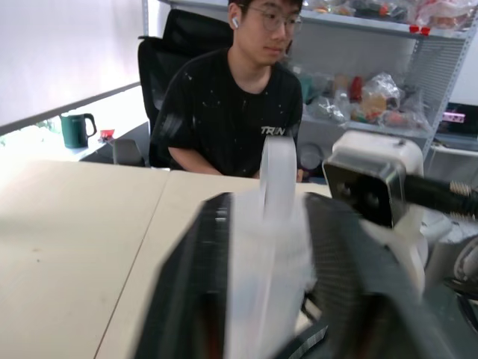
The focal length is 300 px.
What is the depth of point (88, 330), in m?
0.296
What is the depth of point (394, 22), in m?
1.295
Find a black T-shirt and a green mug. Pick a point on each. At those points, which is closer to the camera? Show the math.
Black T-shirt: pixel (211, 117), depth ~ 87.4 cm
Green mug: pixel (75, 136), depth ~ 138.4 cm
Compare the depths: 87.4 < 138.4
Answer: black T-shirt
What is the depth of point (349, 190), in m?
0.169
